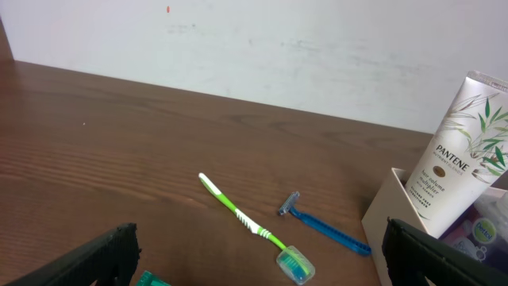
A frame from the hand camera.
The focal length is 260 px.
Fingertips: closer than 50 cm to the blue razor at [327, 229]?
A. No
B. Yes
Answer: B
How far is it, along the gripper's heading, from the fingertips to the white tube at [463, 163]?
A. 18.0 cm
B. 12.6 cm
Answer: B
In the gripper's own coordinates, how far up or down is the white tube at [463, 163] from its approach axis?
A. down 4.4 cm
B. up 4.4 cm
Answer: A
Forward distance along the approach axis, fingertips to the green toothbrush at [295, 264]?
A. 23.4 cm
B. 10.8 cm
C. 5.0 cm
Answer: B
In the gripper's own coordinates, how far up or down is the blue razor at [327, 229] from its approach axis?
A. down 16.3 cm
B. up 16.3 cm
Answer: A
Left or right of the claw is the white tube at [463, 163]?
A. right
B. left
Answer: A
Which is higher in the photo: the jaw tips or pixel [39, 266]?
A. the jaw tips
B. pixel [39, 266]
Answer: A
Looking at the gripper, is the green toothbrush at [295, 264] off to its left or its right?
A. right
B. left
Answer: A
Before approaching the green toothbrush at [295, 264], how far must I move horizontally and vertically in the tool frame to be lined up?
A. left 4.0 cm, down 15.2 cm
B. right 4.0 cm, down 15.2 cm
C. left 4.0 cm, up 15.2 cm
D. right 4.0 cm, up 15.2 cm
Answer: B
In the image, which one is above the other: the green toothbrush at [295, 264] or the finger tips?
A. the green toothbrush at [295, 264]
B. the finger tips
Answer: B
